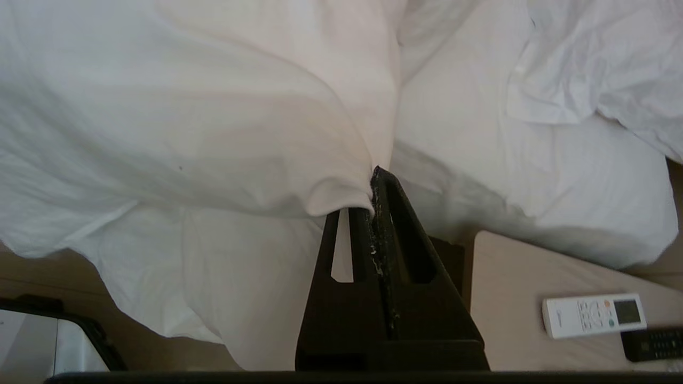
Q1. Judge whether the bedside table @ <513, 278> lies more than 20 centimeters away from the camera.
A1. yes

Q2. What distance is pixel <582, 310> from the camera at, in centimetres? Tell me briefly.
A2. I'd say 47.6 centimeters.

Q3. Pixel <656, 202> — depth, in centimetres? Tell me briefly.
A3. I'd say 53.7 centimeters.

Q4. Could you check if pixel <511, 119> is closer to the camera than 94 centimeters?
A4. yes

